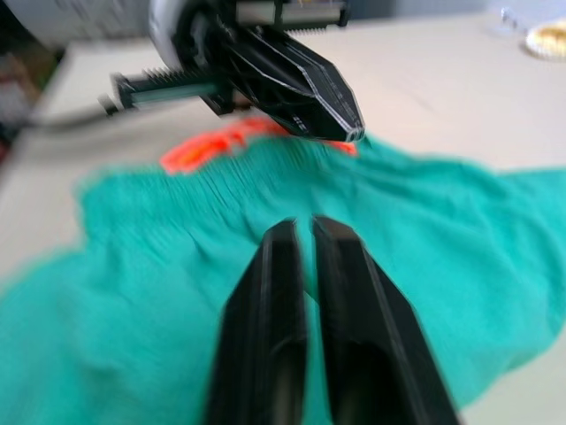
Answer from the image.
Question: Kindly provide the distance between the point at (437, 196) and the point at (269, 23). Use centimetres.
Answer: Somewhere around 12.3 cm.

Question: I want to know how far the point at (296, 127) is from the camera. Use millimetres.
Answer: Approximately 135 mm.

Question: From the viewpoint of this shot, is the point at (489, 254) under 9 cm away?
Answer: No

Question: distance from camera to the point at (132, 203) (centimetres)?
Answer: It's about 15.1 cm away.

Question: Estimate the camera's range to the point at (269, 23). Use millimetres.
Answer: That's 148 mm.

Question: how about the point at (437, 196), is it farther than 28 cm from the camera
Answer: No

